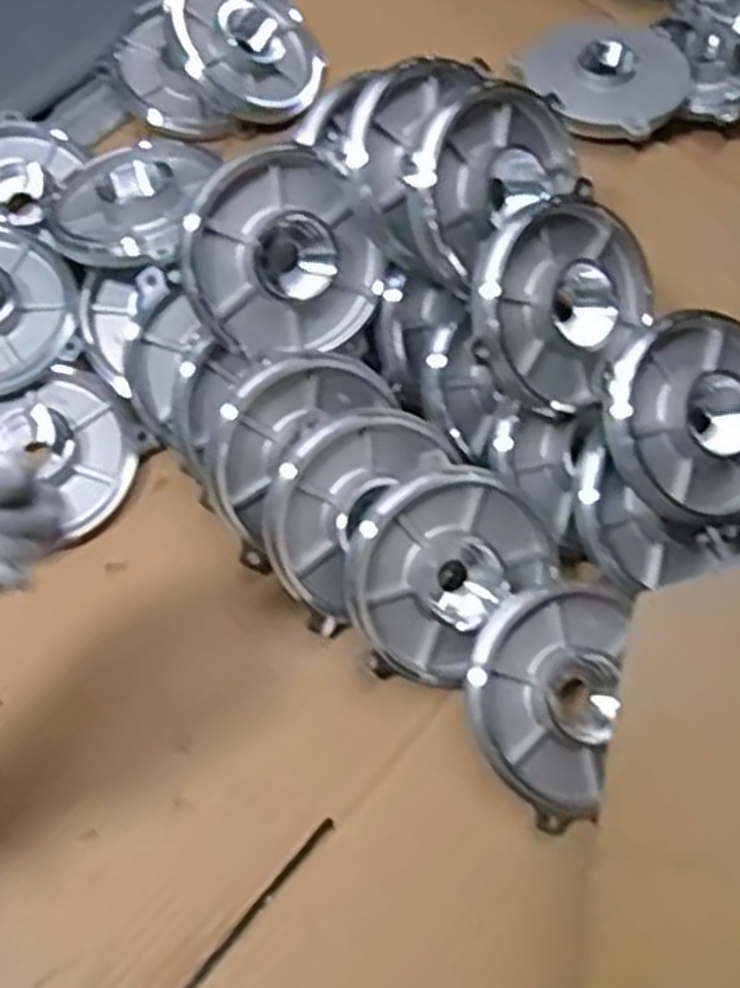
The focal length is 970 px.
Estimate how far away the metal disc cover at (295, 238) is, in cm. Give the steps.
Edge pixels: (277, 145), (277, 356)
Real size ≈ 10.9 cm
Size in pixels = 356 − 145 = 211 px
Depth = focal length × real size / size in pixels = 970 × 10.9 / 211 = 50.1 cm
